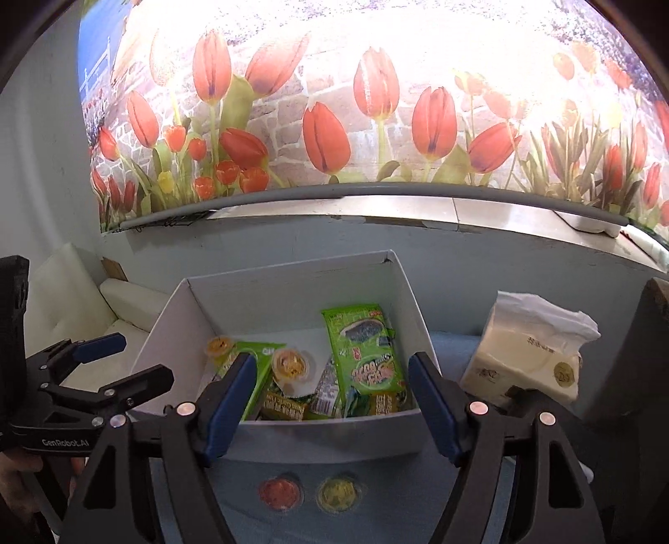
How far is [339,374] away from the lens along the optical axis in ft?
0.905

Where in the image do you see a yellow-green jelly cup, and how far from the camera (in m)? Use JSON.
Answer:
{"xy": [339, 493], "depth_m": 0.197}

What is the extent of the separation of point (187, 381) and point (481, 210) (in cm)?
51.4

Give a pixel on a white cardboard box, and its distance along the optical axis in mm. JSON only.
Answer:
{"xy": [292, 438], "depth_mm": 171}

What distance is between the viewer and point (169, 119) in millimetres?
315

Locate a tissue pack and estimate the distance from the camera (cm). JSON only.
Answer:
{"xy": [532, 347], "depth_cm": 20.0}

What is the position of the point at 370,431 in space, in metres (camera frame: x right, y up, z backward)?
(0.029, -0.103, -0.165)

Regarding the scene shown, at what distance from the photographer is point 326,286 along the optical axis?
332mm

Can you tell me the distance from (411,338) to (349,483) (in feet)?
0.538

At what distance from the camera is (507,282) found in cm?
34.7

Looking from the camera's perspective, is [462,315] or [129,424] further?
[462,315]

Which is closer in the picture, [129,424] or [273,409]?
[129,424]

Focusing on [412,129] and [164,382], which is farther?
[412,129]

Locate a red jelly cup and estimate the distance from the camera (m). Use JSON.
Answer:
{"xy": [280, 493], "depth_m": 0.197}

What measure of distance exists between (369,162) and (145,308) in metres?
0.826

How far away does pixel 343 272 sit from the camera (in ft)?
1.052

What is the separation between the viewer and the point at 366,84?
240 mm

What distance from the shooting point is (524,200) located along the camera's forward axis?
26.8 centimetres

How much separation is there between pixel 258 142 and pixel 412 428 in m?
0.394

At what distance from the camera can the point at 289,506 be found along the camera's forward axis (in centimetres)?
18.7

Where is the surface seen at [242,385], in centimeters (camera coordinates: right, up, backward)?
(-3.5, -3.8, -9.3)
